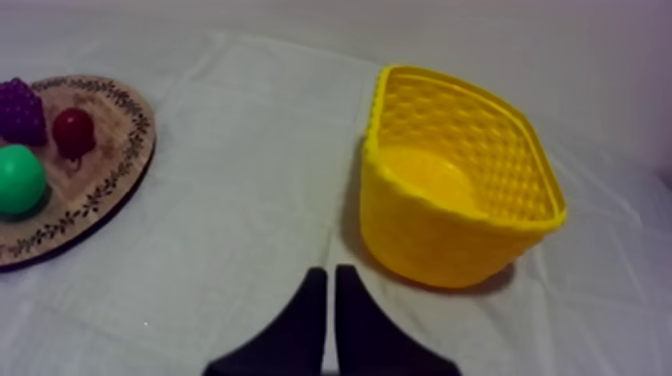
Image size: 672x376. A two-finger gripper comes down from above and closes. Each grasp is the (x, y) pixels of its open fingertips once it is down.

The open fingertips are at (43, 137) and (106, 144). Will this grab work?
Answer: Yes

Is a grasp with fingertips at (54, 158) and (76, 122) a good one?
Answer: Yes

